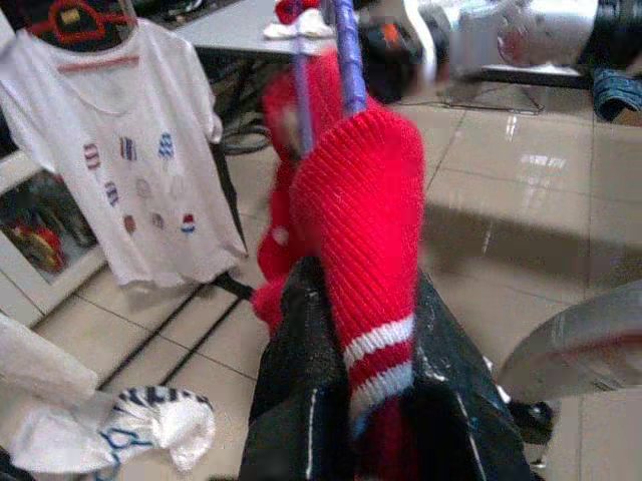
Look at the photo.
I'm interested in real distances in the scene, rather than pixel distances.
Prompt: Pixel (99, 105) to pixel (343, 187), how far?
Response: 872 millimetres

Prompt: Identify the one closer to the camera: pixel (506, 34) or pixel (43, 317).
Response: pixel (506, 34)

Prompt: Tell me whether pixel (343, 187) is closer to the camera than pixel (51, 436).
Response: yes

